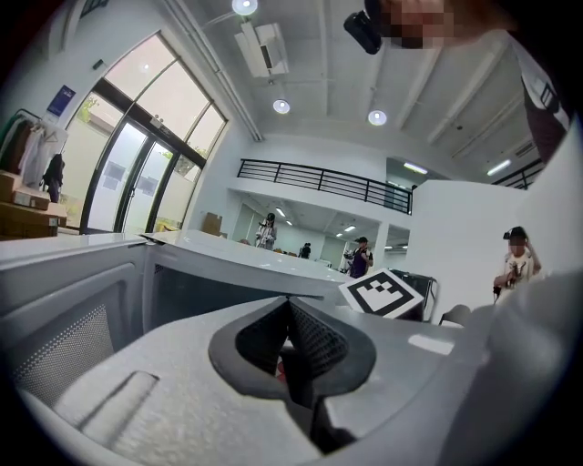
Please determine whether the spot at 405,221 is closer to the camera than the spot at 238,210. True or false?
True.
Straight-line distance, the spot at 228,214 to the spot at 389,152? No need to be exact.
Approximately 6.0 m.
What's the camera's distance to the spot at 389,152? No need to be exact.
Approximately 3.6 m.
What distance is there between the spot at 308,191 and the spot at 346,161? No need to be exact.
Approximately 1.6 m.
